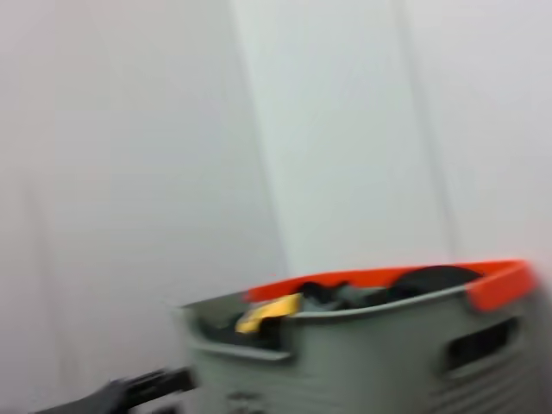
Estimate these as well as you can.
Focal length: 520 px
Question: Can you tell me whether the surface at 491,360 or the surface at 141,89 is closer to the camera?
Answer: The surface at 491,360

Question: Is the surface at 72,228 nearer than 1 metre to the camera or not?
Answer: Yes

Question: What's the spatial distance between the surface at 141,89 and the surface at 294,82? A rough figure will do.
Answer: 0.24 metres

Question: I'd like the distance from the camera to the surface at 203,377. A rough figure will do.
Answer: 0.58 metres

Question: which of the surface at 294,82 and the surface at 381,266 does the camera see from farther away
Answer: The surface at 294,82

